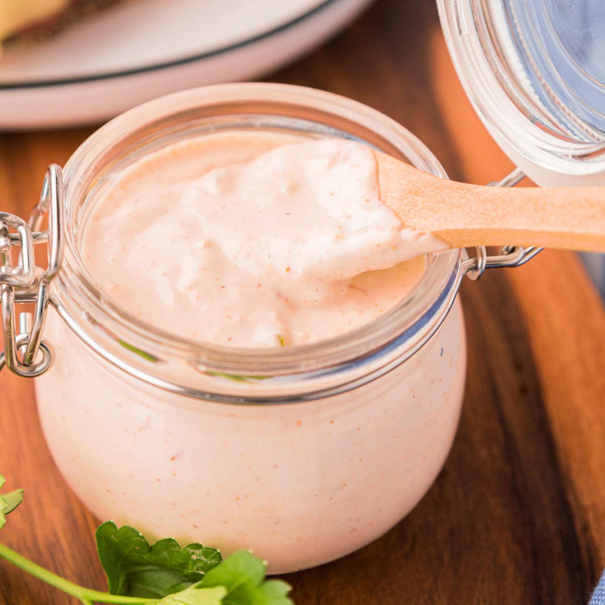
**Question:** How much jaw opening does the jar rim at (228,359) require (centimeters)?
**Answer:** My estimate is 7.8 cm.

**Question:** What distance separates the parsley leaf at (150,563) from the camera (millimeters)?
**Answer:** Maybe 264 mm.

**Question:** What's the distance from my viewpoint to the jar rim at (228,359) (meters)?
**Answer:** Approximately 0.241 m.

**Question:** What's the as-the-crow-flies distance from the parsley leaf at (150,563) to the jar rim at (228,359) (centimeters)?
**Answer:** Around 5.2 cm, point to point.

